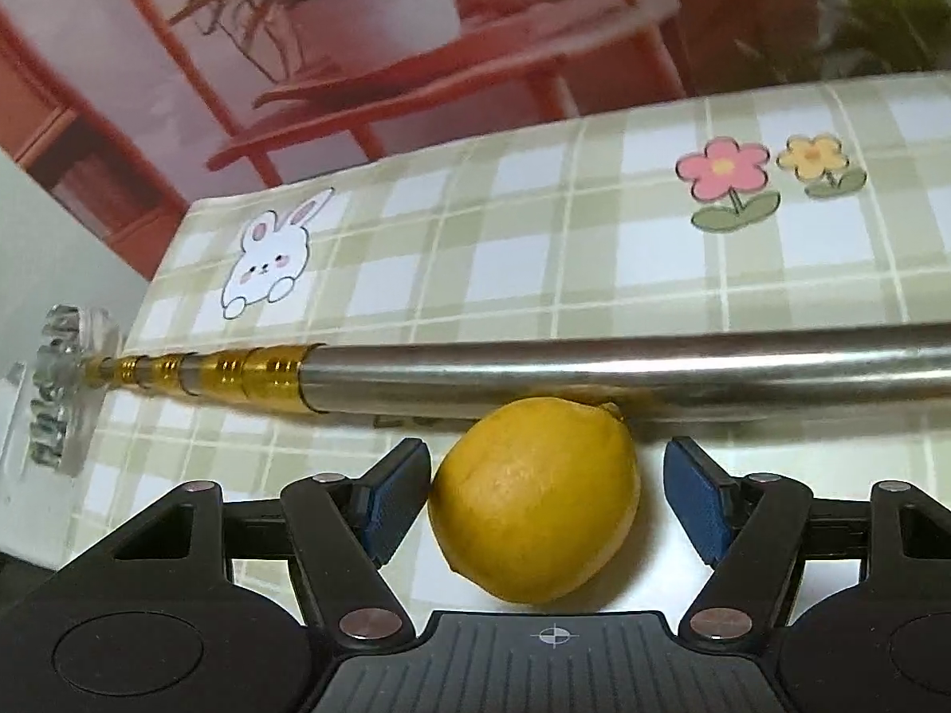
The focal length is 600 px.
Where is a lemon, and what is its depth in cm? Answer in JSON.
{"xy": [532, 503], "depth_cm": 14.5}
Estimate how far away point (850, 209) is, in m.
0.212
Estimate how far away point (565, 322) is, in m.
0.230
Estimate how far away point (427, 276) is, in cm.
27.1
